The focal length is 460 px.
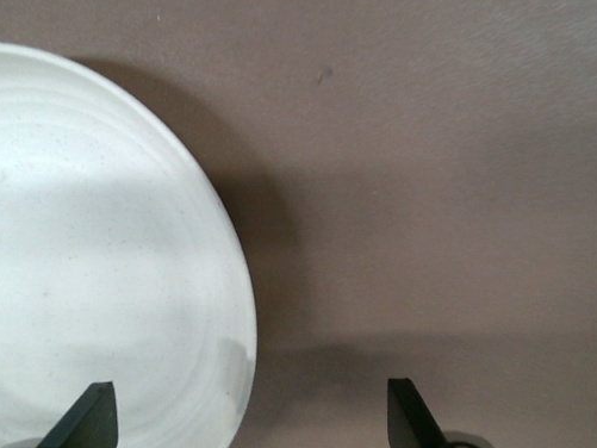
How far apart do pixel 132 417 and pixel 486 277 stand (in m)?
0.160

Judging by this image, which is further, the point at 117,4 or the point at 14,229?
the point at 14,229

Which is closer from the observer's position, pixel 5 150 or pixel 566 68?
pixel 566 68

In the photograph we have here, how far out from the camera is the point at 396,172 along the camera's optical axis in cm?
16.4

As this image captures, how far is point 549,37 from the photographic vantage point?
0.147 metres

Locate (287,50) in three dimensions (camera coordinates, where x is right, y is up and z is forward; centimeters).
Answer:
(-0.4, 6.0, 16.0)

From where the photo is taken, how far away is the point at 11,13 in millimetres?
172

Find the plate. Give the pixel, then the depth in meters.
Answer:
(53, 256), 0.191 meters

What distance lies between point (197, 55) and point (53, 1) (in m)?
0.060

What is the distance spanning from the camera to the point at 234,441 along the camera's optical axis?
20.1 centimetres

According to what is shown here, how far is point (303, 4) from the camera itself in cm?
15.6

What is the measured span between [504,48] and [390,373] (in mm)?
123

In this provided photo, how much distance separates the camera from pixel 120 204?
179mm

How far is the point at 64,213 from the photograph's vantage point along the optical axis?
0.606ft

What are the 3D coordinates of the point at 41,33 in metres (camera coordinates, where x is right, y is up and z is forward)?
(-0.099, 0.073, 0.172)

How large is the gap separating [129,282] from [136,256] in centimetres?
1.3

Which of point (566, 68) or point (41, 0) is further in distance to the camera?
point (41, 0)

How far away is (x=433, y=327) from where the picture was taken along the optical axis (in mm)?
174
